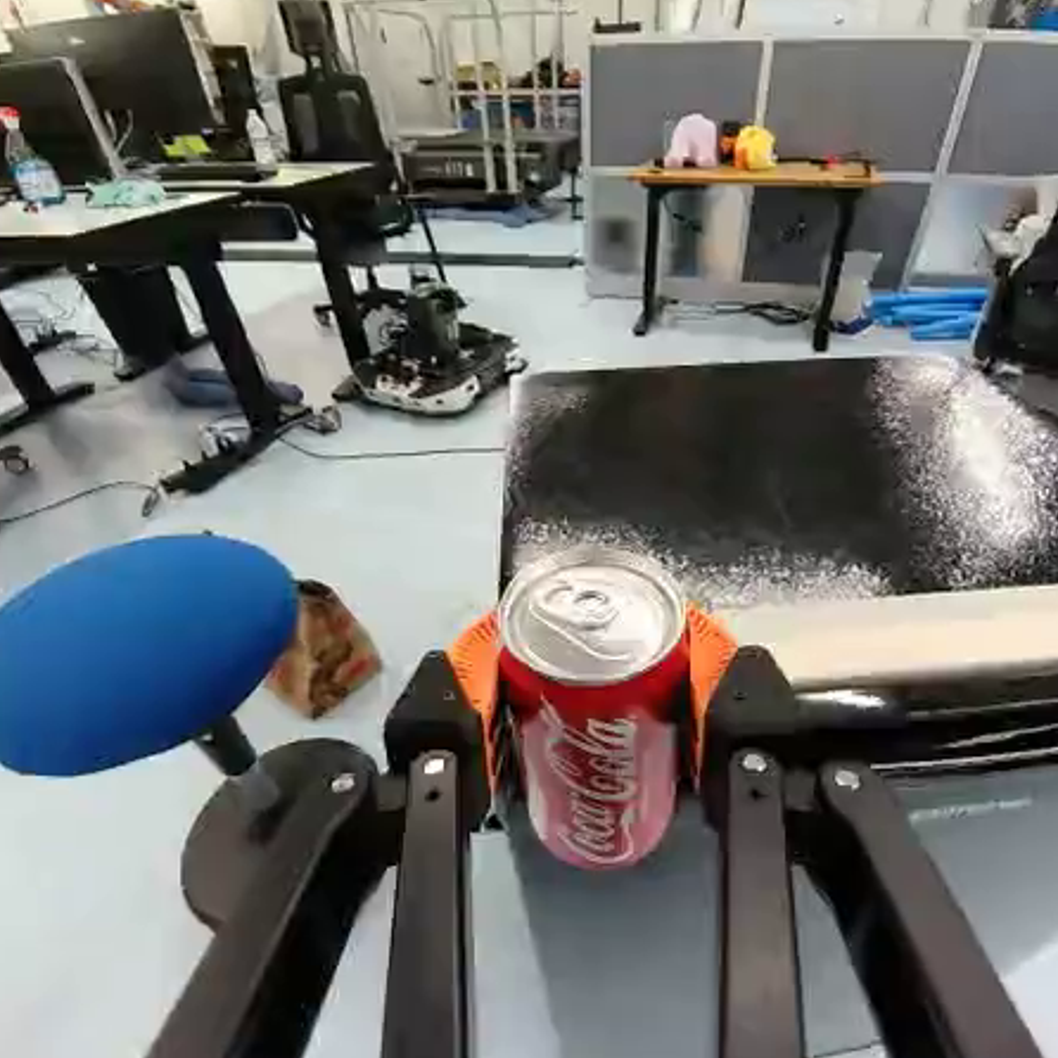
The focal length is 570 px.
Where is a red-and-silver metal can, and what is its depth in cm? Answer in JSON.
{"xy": [591, 617], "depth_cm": 16.1}
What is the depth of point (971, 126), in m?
2.456
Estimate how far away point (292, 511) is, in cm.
172.1
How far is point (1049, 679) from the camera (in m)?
0.274
